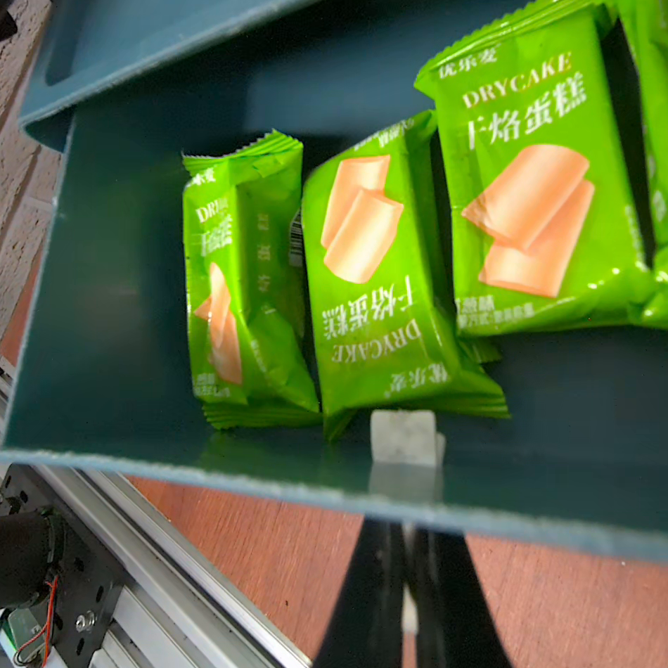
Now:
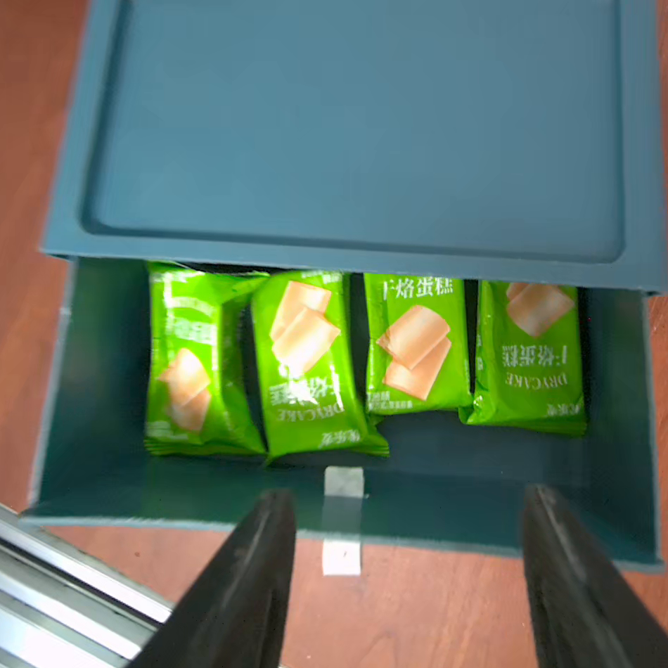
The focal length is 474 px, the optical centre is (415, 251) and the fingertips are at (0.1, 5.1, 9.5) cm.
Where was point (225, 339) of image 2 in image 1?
[257, 246]
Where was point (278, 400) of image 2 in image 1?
[334, 331]
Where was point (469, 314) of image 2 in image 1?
[623, 124]
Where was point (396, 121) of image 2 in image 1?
out of view
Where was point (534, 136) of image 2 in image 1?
out of view
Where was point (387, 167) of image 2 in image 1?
out of view
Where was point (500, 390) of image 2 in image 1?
out of view
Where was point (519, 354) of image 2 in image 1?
out of view
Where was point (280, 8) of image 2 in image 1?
out of view
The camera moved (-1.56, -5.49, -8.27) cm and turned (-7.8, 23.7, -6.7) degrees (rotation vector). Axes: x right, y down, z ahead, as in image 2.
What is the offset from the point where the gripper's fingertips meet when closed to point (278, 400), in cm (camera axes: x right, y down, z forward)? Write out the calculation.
Match in image 1: (334, 331)
Lens distortion: small
With the camera's turn undone = (334, 331) rotated by (7.8, -23.7, 6.7) degrees = (99, 249)
Shift in x = 99 - 278 = -179 px
Pixels from centre = 99 - 415 = -316 px
Depth = (focal length × move right - pixels from centre × move ahead) / shift = (474 × (-1.56) - (-316) × (-8.27)) / (-179) = (-739.44 - 2613.32) / (-179) = -3352.76 / (-179) = 18.7 cm
Right of the camera ≈ -5.4 cm
Down from the camera ≈ 5.5 cm
Offset = (right, down, depth) - fingertips = (-5.4, 5.5, 18.7) - (0.1, 5.1, 9.5) = (-5.5, 0.4, 9.2) cm
Would the fingertips close on that exact spot? no
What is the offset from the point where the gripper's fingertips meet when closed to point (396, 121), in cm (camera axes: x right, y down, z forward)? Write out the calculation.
Match in image 1: out of view, so can't triangulate
Depth by eye ≈ 15.0 cm
Right of the camera ≈ -0.6 cm
Down from the camera ≈ -3.9 cm
Offset = (right, down, depth) - fingertips = (-0.6, -3.9, 15.0) - (0.1, 5.1, 9.5) = (-0.7, -9.0, 5.5) cm
Would the fingertips close on that exact spot? no
